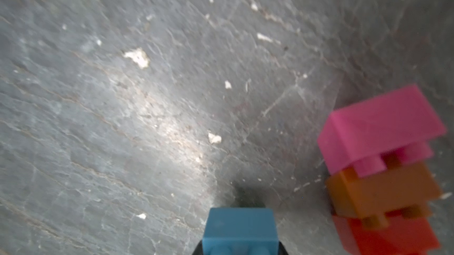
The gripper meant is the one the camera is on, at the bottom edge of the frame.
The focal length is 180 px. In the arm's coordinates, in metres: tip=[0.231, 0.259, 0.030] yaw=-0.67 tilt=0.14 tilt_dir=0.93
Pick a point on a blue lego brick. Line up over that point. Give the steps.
Blue lego brick: at (241, 240)
Where the gripper would land: (244, 248)
Gap right in the picture ≈ -0.001 m
Gap up in the picture ≈ 0.022 m
Picture right, in the arm's axes = (cos(yaw), sin(yaw)) = (cos(-0.67), sin(-0.67)) = (0.784, -0.621)
Picture up, in the arm's axes = (-sin(yaw), cos(yaw)) = (0.621, 0.784)
Move = gap right · picture right + gap up · picture up = -0.001 · (0.784, -0.621) + 0.022 · (0.621, 0.784) = (0.013, 0.018) m
Goal = tip + move = (0.231, 0.259) + (0.013, 0.018) = (0.244, 0.277) m
Distance to move = √(0.013² + 0.018²) = 0.022 m
Lined up before the move (within 0.02 m)? 0.022 ≥ 0.02, so no
